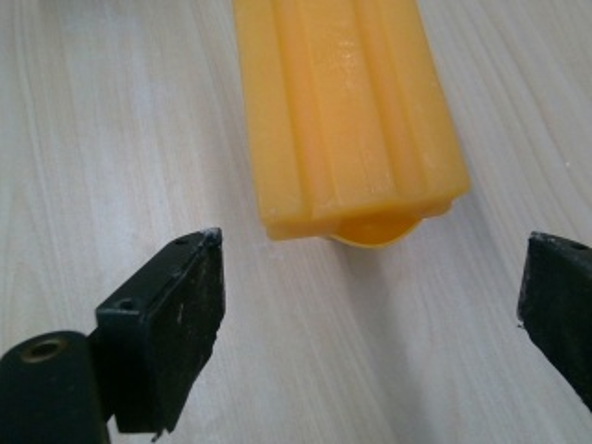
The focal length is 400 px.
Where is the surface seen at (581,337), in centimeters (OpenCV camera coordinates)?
(5.4, 2.2, 7.1)

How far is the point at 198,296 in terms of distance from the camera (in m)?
0.082

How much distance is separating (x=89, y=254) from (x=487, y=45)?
26.6 cm

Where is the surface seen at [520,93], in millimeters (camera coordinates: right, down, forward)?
(138, -79, 233)

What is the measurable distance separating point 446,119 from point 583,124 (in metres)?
0.150

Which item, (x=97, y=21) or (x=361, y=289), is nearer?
(x=361, y=289)

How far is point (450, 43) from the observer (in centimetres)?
24.7

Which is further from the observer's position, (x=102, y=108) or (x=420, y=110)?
(x=102, y=108)

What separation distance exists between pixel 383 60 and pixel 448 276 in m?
0.116

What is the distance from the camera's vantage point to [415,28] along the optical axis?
5.84 inches

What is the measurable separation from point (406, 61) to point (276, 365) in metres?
0.148

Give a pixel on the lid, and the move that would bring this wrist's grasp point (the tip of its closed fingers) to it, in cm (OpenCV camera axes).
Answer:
(348, 111), offset (-0.1, -4.5, 2.8)

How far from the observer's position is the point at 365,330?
0.199 m

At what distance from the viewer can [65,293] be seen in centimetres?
21.7

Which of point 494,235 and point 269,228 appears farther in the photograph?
point 494,235

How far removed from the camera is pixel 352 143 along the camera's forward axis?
0.136 meters

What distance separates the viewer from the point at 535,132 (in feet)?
0.738

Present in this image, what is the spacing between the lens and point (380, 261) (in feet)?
0.683
